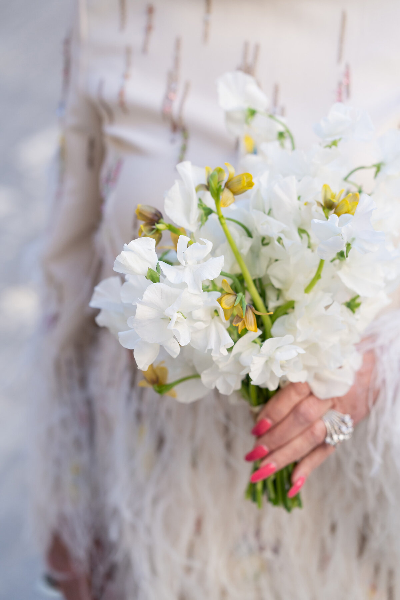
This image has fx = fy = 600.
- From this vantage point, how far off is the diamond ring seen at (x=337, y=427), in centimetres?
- 52.7 centimetres
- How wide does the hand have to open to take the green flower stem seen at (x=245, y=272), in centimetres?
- 0.5 centimetres
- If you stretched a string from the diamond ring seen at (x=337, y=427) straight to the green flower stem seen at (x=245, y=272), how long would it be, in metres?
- 0.194 metres
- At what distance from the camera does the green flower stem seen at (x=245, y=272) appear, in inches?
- 16.4 inches
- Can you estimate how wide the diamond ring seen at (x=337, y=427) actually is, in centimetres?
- 2.3 centimetres
